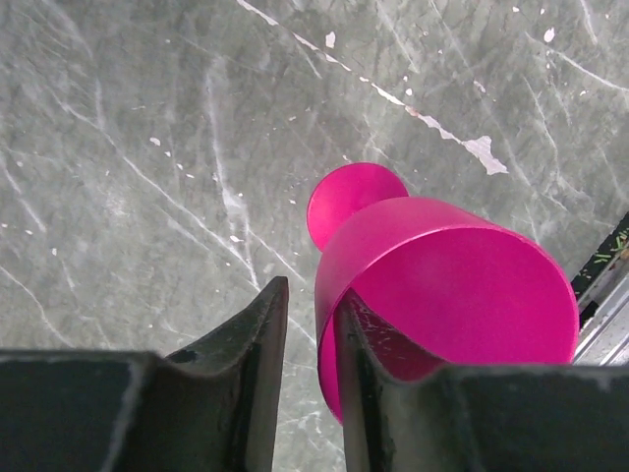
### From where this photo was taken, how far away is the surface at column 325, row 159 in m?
0.260 metres

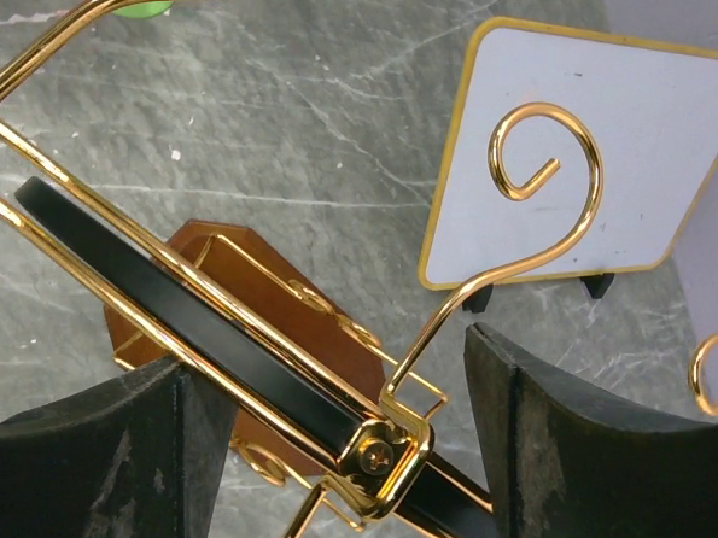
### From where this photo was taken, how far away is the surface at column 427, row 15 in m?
0.442 metres

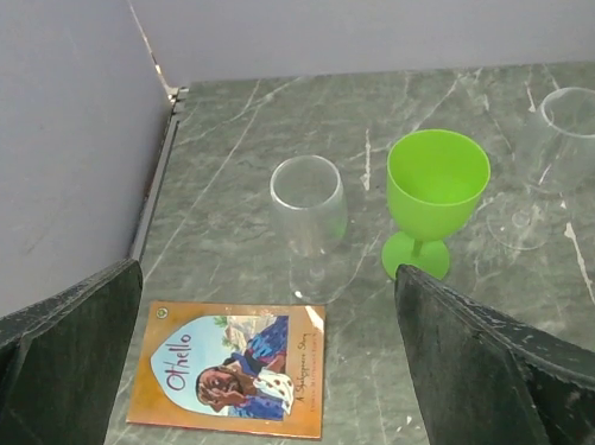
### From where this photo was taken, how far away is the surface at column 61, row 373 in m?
0.092 metres

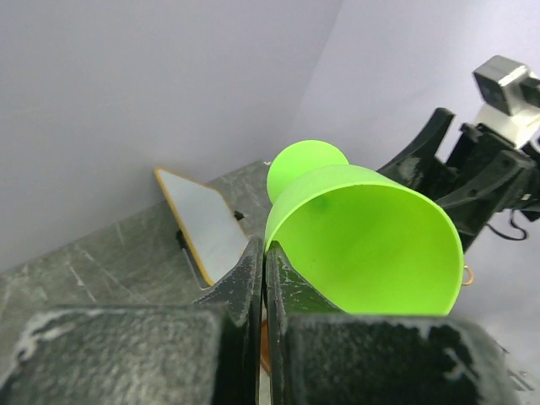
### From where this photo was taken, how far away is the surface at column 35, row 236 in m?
0.576 metres

